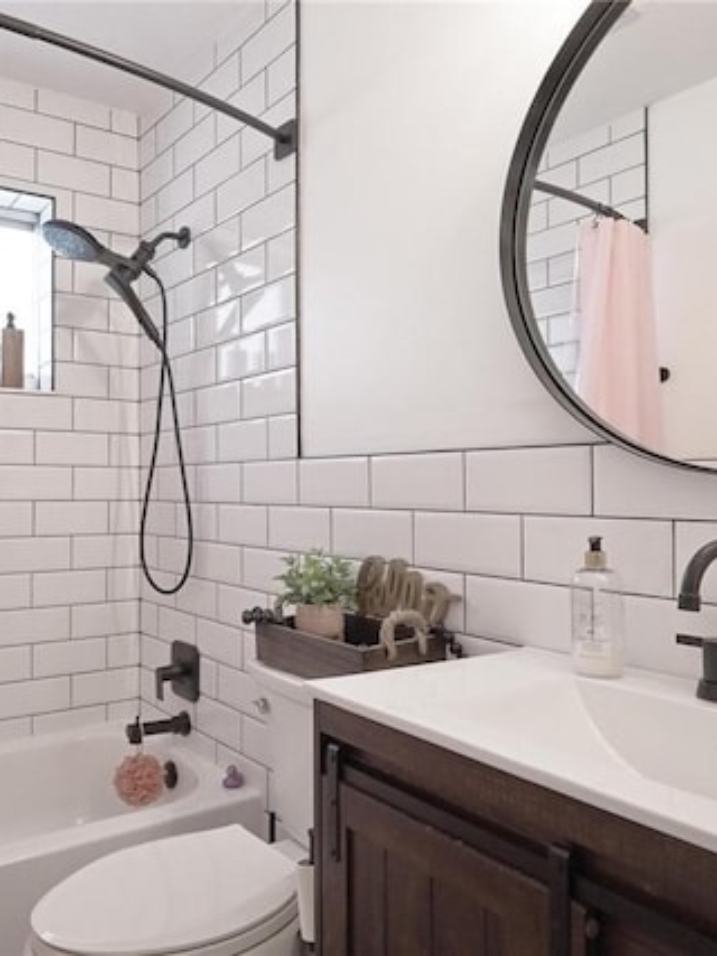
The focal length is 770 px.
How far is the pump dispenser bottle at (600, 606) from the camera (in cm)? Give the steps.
Opposite edges: (596, 535), (596, 677)
Physical size: about 20.1 cm
Apparent size = 677 - 535 = 142 px
Depth = focal length * physical size / apparent size = 770 * 20.1 / 142 = 109.0 cm
